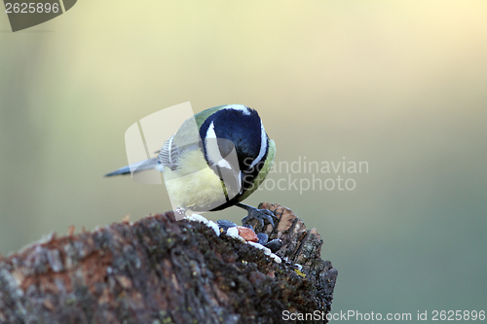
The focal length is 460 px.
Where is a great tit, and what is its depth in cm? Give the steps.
Position in the image: (214, 161)
Edges: (107, 174), (275, 145)
Apparent span = sqrt((275 - 107)^2 + (174 - 145)^2) = 170 px
Physical span ≈ 9.0 cm
Depth = focal length * physical span / apparent span = 460 * 9.0 / 170 = 24.4 cm
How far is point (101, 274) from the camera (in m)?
0.131
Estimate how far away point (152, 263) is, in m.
0.139
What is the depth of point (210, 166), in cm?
23.9
